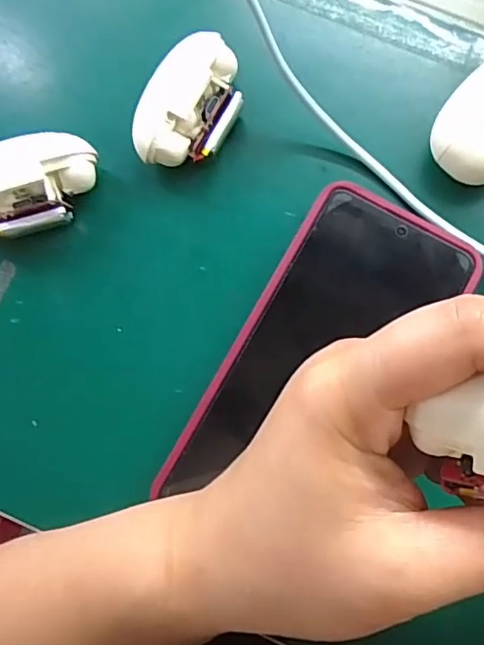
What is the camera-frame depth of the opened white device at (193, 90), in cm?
26.2
